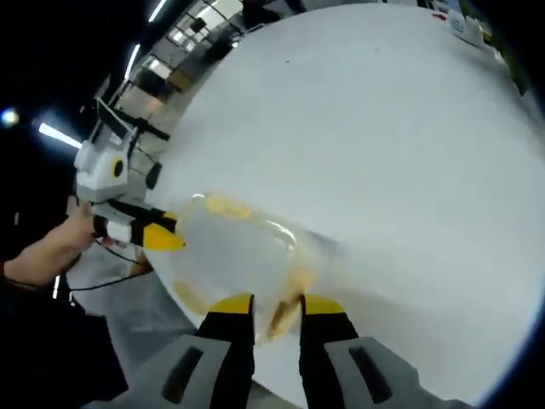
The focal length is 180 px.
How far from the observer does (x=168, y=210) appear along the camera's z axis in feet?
1.343

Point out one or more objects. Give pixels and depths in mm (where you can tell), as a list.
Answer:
- container [238,247]: 247 mm
- latch [281,314]

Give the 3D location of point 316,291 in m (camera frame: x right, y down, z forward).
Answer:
(0.044, 0.089, 0.177)

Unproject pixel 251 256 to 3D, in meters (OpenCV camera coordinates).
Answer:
(-0.032, 0.063, 0.232)

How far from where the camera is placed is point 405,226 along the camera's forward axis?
0.478 ft

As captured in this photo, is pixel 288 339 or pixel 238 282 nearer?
pixel 288 339

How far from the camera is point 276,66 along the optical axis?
0.350m

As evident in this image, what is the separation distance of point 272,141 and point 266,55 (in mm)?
402

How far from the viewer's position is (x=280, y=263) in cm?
20.8

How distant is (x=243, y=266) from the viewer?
0.234 m

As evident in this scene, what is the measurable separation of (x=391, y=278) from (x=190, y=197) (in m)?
0.376

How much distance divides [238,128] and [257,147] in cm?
9.0

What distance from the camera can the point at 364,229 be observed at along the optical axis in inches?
6.62

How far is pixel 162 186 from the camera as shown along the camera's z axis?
1.572 ft

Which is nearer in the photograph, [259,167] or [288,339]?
[288,339]

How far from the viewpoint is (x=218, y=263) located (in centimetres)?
26.0

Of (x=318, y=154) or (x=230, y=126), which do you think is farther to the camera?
(x=230, y=126)

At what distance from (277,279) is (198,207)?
0.211 m
